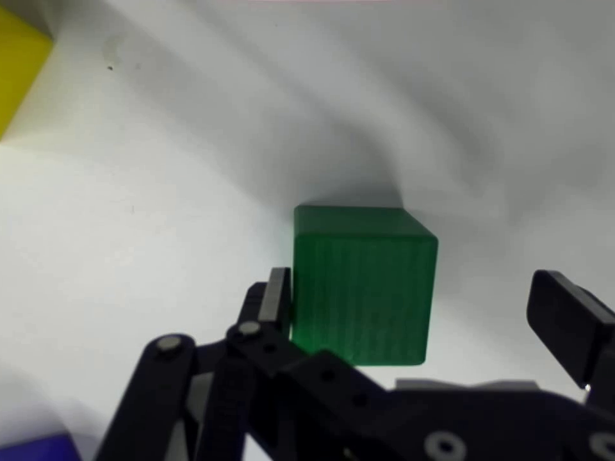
farther from lens, the green cube at (365, 297) or the point at (382, 22):
The point at (382, 22).
the point at (316, 290) vs the point at (321, 105) closest:
The point at (316, 290).
the point at (382, 22) / the green cube at (365, 297) distance:
11.2 cm.
further back: the point at (380, 253) or the point at (483, 18):
The point at (483, 18).
camera range to the point at (392, 32):
17.9 cm.
depth reading for the point at (523, 98):
18.7 cm.
